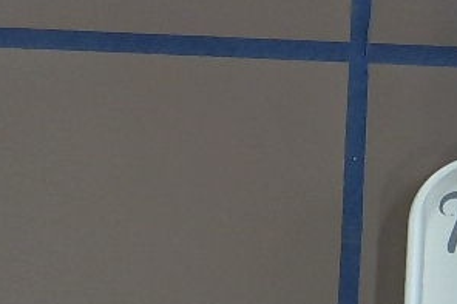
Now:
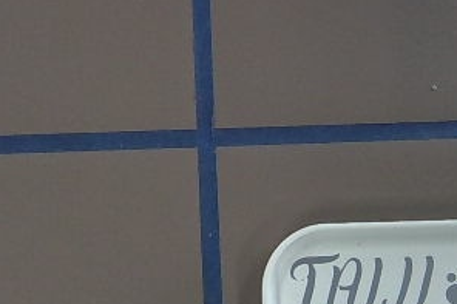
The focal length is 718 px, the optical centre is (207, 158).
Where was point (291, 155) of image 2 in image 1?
[450, 78]
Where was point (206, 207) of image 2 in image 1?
[352, 128]
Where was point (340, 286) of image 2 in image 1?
out of view
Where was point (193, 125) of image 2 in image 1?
[346, 38]
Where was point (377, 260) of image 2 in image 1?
out of view
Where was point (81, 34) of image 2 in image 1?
out of view
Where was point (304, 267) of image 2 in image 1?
[455, 202]
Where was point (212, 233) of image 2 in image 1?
[357, 157]
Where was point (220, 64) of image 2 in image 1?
out of view
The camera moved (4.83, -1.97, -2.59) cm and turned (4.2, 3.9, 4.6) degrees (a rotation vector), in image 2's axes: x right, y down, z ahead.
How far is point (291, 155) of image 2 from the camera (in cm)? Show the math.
Match in image 1: (450, 78)
Lens distortion: small
Corrected for the turn = (450, 78) rotated by (-4.2, -3.9, -4.6) degrees = (391, 115)
Disparity in x = 391 - 291 = 100 px
Pixels from centre = 391 - 207 = 184 px
Depth = (focal length · move right - pixels from centre · move ahead) / disparity = (718 · 4.83 - 184 · (-2.59)) / 100 = (3467.94 - (-476.56)) / 100 = 3944.5 / 100 = 39.4 cm
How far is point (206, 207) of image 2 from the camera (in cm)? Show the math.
Match in image 1: (352, 128)
Lens distortion: small
Corrected for the turn = (352, 128) rotated by (-4.2, -3.9, -4.6) degrees = (301, 171)
Disparity in x = 301 - 206 = 95 px
Pixels from centre = 301 - 207 = 94 px
Depth = (focal length · move right - pixels from centre · move ahead) / disparity = (718 · 4.83 - 94 · (-2.59)) / 95 = (3467.94 - (-243.46)) / 95 = 3711.4 / 95 = 39.1 cm
